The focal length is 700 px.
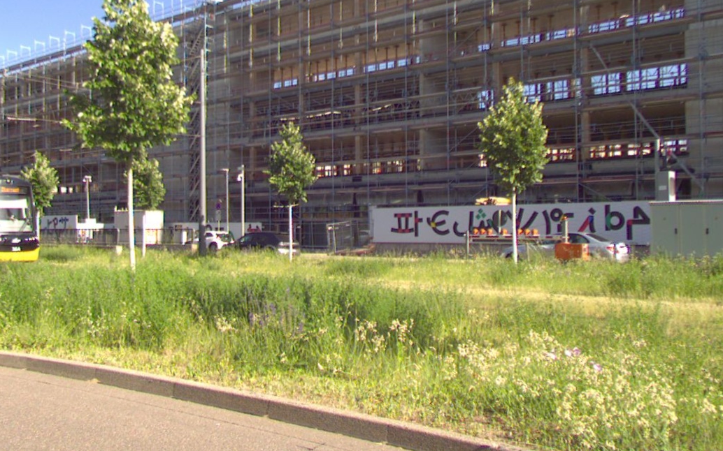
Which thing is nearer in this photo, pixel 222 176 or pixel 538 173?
pixel 538 173

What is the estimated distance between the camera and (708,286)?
50.7 ft

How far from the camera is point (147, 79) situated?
11033 mm

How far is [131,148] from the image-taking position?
1118 cm

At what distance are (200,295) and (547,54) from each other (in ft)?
127

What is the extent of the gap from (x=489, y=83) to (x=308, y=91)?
44.2 ft

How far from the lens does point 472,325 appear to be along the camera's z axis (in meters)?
9.41

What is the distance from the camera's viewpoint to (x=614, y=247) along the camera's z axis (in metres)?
23.9

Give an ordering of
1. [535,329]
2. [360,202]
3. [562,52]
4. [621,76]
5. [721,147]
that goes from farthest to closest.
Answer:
[360,202] > [621,76] > [562,52] > [721,147] > [535,329]

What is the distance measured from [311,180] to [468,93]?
1971cm

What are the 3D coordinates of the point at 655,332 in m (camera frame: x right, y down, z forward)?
(3.41, 1.21, 8.71)

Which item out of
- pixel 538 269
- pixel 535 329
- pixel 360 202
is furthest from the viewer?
pixel 360 202

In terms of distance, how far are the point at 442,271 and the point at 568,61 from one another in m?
28.1

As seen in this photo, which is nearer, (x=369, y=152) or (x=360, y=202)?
(x=360, y=202)

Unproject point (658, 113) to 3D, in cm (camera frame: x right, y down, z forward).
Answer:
(1726, -647, 4328)

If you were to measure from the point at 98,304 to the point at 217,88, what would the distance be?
54.1 m

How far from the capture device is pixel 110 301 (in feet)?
27.7

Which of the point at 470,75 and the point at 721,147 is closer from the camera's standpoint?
the point at 721,147

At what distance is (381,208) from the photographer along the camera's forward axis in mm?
50362

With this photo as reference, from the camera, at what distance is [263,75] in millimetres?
63143

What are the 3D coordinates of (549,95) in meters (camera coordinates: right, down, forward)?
(11.27, -7.74, 44.04)

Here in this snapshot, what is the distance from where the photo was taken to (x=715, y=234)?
72.7ft

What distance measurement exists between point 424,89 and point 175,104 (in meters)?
39.3
